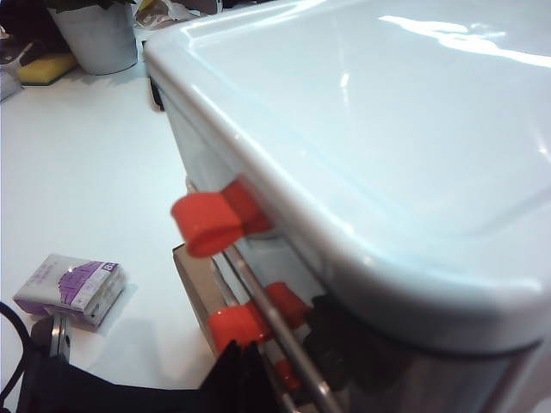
**Question:** What's the range from the camera to the yellow sponge near [46, 68] (mm)? Format: JSON
**Answer:** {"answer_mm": 823}

**Question:** What's the distance from my viewpoint to the metal pot near [95, 34] (mm)? Format: JSON
**Answer:** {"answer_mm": 771}

**Question:** In three-dimensional space, how far apart are the metal pot near [95, 34] and the yellow sponge near [46, 68] (mm)? Format: JSON
**Answer:** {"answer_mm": 144}

**Question:** Give me the direct distance from the spot at [29, 229] to the spot at [30, 221]. Give it in mm. Format: JSON
**Answer:** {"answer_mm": 16}

**Question:** Give the depth of the spot at [48, 57] relative to the camera. Give it in mm. Format: JSON
**Answer:** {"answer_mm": 872}

